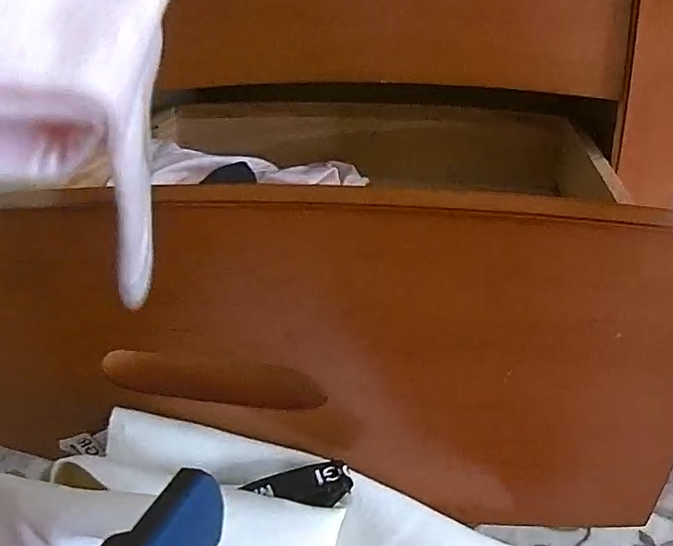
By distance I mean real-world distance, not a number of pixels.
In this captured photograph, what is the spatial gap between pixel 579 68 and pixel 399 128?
177 mm

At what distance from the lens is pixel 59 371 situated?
232 mm

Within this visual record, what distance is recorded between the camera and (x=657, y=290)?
0.153 meters

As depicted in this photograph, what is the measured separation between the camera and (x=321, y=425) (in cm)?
20.9

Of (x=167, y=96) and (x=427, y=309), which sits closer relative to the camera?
(x=427, y=309)

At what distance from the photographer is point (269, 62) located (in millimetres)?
345

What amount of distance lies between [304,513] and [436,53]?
265 mm

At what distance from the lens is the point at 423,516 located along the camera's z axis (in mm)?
199

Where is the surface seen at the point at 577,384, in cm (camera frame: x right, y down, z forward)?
(8.1, 3.8, 17.6)

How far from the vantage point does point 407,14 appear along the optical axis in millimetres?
312

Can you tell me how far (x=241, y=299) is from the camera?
19.0 cm

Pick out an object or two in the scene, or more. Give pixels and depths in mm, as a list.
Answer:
- open drawer (314,342): 191 mm

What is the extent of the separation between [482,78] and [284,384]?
22.3cm

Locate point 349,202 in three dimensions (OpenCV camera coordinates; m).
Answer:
(0.004, -0.021, 0.167)

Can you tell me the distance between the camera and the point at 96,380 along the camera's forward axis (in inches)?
8.96

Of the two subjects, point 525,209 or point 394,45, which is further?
point 394,45

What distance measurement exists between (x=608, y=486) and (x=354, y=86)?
374 mm

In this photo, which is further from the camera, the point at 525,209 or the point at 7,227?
the point at 7,227
